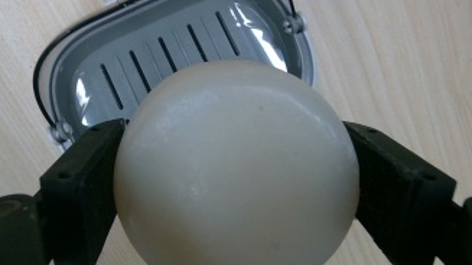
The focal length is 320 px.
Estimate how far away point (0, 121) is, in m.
0.18
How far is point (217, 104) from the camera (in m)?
0.07
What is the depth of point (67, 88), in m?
0.18
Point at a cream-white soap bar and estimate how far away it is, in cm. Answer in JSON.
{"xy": [236, 172], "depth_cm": 7.5}
